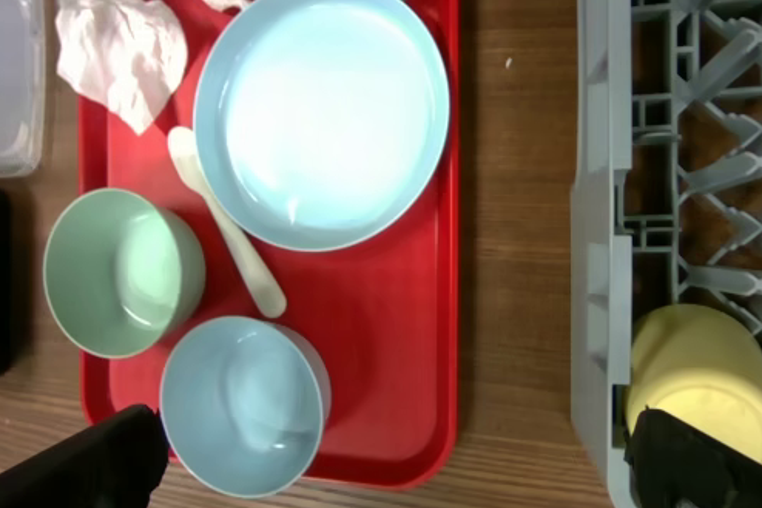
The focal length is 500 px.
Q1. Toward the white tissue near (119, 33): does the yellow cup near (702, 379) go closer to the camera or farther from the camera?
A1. Farther.

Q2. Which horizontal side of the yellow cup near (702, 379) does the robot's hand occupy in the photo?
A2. Left.

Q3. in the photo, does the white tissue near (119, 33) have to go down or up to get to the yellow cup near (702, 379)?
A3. Down.

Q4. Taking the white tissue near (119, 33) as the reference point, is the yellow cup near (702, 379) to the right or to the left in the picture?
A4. Right.

